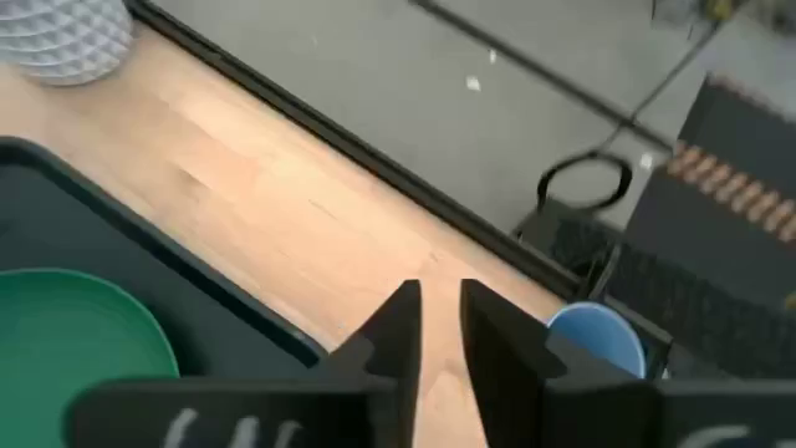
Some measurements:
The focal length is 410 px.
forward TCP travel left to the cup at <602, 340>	152 mm
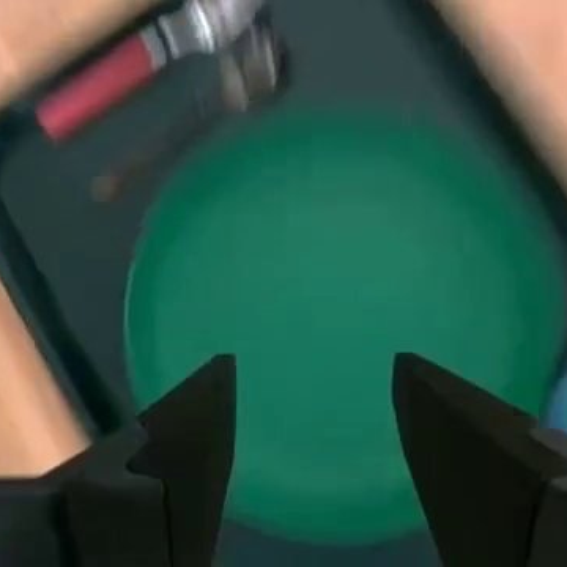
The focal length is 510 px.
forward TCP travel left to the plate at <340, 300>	212 mm
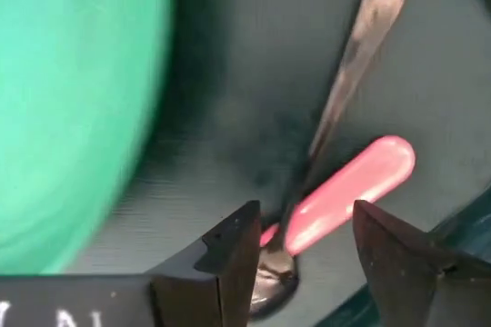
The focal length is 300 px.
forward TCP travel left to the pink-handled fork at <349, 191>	15 mm
